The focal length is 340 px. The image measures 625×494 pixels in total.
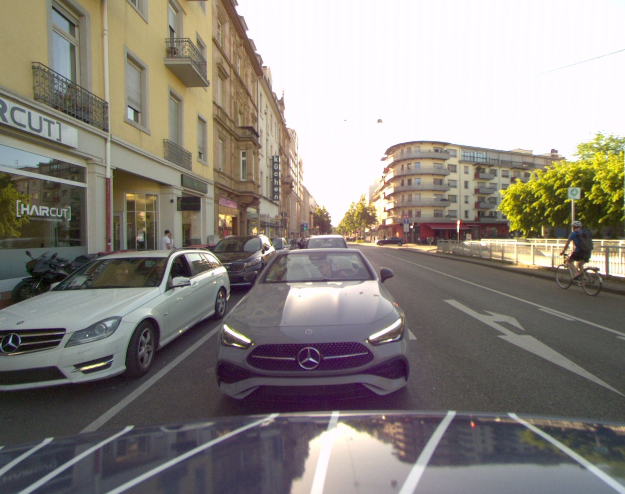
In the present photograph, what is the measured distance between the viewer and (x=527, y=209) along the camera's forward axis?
2963 cm

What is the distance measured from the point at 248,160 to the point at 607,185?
25544 millimetres

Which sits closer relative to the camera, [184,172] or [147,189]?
[147,189]

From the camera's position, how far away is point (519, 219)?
100.0 ft

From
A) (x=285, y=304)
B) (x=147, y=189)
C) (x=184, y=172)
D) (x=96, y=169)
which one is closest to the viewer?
(x=285, y=304)

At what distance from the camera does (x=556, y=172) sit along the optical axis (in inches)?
1088

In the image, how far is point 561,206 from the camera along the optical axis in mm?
26596

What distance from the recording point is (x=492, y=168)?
6525cm

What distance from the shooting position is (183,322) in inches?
206

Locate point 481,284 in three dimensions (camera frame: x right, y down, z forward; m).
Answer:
(5.72, 1.25, 11.14)

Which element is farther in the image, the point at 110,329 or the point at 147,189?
the point at 147,189

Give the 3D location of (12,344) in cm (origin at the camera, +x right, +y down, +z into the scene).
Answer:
(-284, 92, 351)

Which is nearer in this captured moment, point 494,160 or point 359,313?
point 359,313

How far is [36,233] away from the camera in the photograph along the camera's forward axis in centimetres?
1183

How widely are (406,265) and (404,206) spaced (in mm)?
45688

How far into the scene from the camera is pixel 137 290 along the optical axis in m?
5.89

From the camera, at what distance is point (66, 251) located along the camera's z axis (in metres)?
11.3

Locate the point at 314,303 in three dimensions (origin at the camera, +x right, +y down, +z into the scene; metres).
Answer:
(0.04, 0.61, 3.75)

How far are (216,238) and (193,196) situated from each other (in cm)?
253

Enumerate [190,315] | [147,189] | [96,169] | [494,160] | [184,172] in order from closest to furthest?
[190,315], [96,169], [147,189], [184,172], [494,160]

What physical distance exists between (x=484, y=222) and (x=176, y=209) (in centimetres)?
6342

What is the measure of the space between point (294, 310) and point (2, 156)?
7792mm

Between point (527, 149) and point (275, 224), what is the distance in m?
65.4
